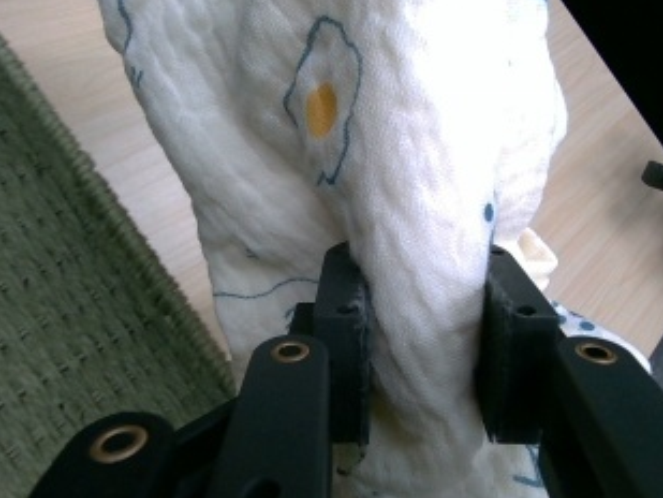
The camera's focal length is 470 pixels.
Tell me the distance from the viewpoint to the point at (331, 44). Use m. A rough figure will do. 0.08
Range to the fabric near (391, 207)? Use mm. 81
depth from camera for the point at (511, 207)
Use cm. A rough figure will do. 11
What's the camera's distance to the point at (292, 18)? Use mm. 88
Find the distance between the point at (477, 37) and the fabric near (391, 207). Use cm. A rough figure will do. 3
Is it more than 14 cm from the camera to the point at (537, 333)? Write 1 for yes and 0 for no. 0
